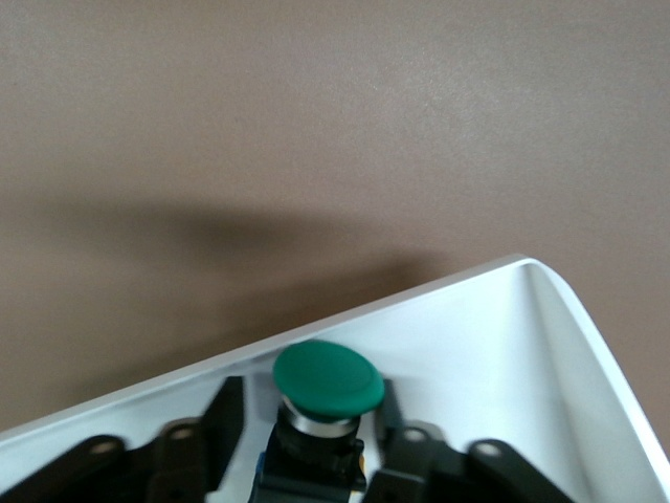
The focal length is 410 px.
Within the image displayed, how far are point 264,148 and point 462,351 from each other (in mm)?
146

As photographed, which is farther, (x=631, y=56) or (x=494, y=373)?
(x=631, y=56)

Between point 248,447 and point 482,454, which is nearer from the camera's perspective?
point 482,454

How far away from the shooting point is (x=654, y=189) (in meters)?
0.226

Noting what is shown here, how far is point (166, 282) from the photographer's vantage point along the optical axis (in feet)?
0.786

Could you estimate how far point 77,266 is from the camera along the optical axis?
238 millimetres

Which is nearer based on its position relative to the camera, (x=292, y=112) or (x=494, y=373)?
(x=494, y=373)

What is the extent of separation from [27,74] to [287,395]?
0.727 ft

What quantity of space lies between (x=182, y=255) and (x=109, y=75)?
10.3cm

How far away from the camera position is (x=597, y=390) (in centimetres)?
14.3

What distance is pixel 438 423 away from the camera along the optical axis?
0.559 ft

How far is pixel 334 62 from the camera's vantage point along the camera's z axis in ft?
0.699

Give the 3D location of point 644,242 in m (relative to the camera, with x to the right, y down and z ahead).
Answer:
(0.178, -0.006, 0.232)

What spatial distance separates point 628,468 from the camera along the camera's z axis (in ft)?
0.462

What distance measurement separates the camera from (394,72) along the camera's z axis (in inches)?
8.42

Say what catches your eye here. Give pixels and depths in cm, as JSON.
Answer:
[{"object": "green-capped button", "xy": [327, 379], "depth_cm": 14.1}]

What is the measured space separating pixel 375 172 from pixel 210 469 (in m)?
0.162

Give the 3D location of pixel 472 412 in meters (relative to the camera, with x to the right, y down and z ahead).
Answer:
(0.057, 0.067, 0.169)
